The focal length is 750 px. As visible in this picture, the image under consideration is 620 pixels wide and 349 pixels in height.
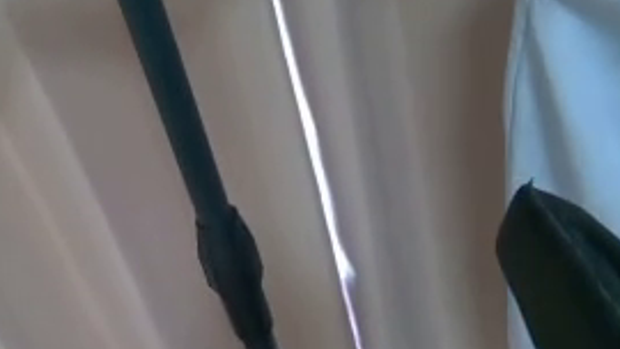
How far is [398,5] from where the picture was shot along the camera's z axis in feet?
2.24

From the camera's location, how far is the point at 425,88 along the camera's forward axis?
744 mm

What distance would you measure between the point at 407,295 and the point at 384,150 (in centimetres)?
21.8

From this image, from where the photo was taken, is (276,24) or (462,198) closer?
(276,24)

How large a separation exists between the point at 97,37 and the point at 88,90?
4.7cm

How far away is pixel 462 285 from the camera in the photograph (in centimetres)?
93.8

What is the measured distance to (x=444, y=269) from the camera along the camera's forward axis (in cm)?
91.0

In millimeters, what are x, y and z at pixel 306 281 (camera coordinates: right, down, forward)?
(-7, 118, 832)

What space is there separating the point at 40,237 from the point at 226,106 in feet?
0.76

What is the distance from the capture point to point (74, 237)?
71.8 centimetres

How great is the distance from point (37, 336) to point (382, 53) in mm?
470

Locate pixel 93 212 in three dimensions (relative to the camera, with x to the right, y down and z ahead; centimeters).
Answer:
(-20.9, 3.5, 69.4)

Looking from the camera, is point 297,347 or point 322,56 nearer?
point 322,56

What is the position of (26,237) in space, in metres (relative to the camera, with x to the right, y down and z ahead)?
(-0.283, 0.061, 0.710)

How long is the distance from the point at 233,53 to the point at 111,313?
0.33 metres

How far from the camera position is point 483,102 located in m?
0.77

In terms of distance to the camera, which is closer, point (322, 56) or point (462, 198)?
point (322, 56)

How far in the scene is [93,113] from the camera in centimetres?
64.1

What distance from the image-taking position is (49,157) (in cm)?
65.1

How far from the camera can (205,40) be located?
63.8 centimetres

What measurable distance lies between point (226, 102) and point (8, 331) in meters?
0.35
